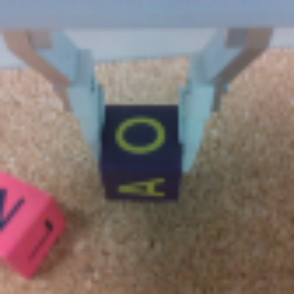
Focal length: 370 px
**Question:** Let's figure out how wide the purple block located at (x=141, y=152) is.
(1) 2.5cm
(2) 3.8cm
**Answer:** (2)

